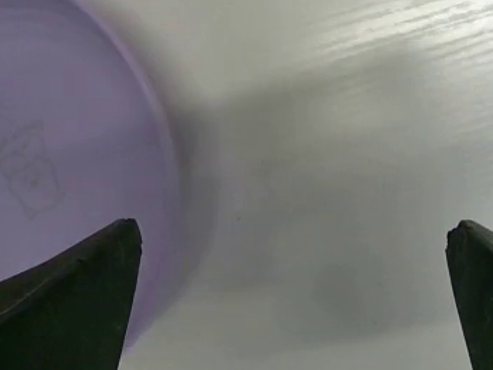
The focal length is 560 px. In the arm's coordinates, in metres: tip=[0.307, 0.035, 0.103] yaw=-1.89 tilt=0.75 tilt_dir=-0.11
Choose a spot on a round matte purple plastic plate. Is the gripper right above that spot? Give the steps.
Round matte purple plastic plate: at (34, 118)
Spot straight below the gripper: (342, 163)
Error right in the picture ~ -0.159 m
Error up in the picture ~ 0.020 m
Picture right, in the arm's axes = (cos(yaw), sin(yaw)) = (cos(-1.89), sin(-1.89)) = (-0.314, -0.949)
Picture up, in the arm's axes = (-sin(yaw), cos(yaw)) = (0.949, -0.314)
Move = error right * picture right + error up * picture up = -0.159 * (-0.314, -0.949) + 0.020 * (0.949, -0.314) = (0.069, 0.145) m
New position = tip + move = (0.307, 0.035) + (0.069, 0.145) = (0.376, 0.180) m
Length of the move = sqrt(0.069**2 + 0.145**2) = 0.161 m
Lined up (within 0.02 m)? 0.161 >= 0.02, so no
